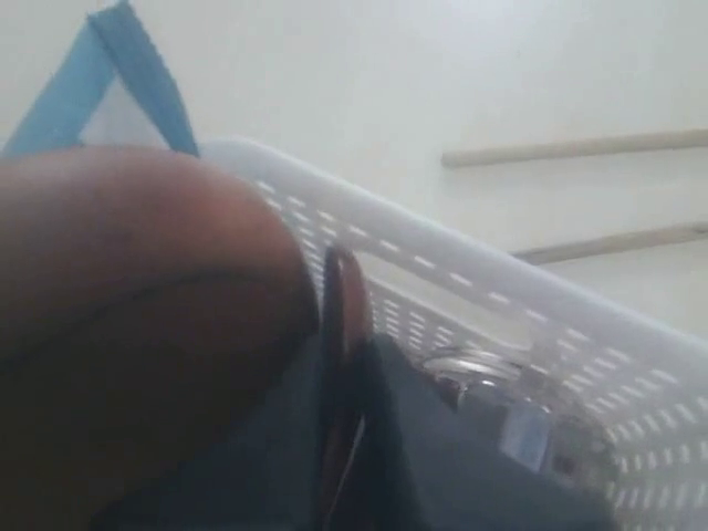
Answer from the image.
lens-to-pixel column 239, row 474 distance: 0.063m
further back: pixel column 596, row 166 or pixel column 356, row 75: Pixel column 356, row 75
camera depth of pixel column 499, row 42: 0.286m
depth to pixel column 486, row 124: 0.265m
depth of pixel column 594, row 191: 0.243m
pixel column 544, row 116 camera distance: 0.263m
